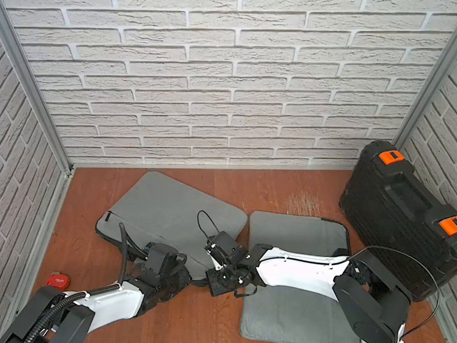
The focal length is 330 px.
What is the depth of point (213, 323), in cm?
87.6
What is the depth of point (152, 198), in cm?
110.9
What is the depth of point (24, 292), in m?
0.973
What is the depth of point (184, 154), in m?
1.236
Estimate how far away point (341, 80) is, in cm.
101.0
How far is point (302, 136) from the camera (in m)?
1.179
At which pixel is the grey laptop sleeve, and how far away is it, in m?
(313, 321), 0.846 m
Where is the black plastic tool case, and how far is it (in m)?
(387, 206), 0.877 m
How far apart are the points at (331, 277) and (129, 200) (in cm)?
74.9
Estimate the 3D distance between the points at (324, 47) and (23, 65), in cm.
84.5
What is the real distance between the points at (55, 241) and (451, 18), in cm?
126.5
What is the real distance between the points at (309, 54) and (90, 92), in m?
0.667
